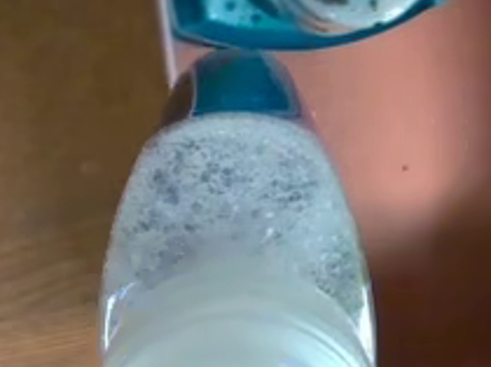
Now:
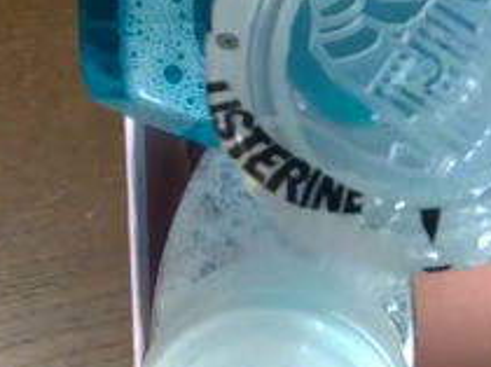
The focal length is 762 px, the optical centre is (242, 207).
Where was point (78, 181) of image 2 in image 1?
[80, 141]
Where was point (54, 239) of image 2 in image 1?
[61, 187]
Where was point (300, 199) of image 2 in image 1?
moved
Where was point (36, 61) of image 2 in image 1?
[50, 52]
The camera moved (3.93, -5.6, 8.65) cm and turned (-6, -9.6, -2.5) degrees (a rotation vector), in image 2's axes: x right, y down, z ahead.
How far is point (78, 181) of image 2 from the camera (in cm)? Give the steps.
Match in image 1: (80, 141)
Lens distortion: small
With the camera's turn undone = (80, 141) rotated by (6, 9.6, 2.5) degrees = (213, 57)
Disparity in x = 213 - 78 = 135 px
Pixels from centre = 213 - 242 = -29 px
Depth = (focal length * move right - pixels from centre * move ahead) / disparity = (762 * 3.93 - (-29) * 8.65) / 135 = (2994.66 - (-250.85)) / 135 = 3245.51 / 135 = 24.0 cm
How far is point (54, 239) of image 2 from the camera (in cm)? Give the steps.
Match in image 1: (61, 187)
Lens distortion: small
With the camera's turn undone = (61, 187) rotated by (6, 9.6, 2.5) degrees = (194, 103)
Disparity in x = 194 - 54 = 140 px
Pixels from centre = 194 - 242 = -48 px
Depth = (focal length * move right - pixels from centre * move ahead) / disparity = (762 * 3.93 - (-48) * 8.65) / 140 = (2994.66 - (-415.2)) / 140 = 3409.86 / 140 = 24.4 cm
